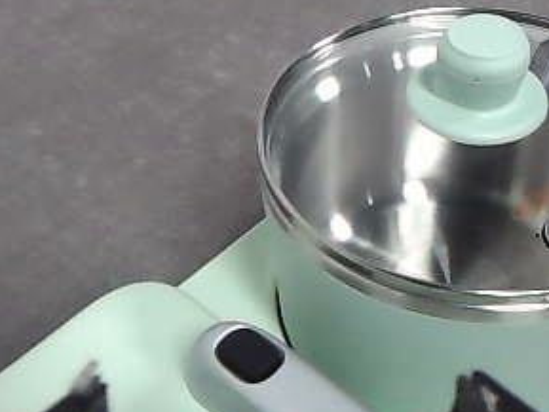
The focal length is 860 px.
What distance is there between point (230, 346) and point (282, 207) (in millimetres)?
52

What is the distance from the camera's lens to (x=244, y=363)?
278 mm

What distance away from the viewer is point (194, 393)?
31.3 cm

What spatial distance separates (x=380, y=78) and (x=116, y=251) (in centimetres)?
20.5

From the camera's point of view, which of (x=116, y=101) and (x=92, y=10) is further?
(x=92, y=10)

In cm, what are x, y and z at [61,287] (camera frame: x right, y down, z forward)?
(-11.5, 4.4, 46.7)

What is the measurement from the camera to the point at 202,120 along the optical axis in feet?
1.830

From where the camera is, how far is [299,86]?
334 mm

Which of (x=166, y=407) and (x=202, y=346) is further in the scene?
(x=166, y=407)

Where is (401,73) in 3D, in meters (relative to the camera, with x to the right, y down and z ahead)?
(0.051, -0.053, 0.343)

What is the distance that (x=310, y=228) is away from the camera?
11.34 inches

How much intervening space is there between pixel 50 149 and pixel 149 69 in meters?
0.095

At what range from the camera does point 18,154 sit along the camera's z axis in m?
0.545

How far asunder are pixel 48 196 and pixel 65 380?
214 millimetres

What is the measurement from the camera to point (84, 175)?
52.8cm

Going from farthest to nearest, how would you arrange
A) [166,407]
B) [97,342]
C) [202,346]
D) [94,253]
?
[94,253], [97,342], [166,407], [202,346]

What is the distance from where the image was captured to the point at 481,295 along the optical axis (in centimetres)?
26.3
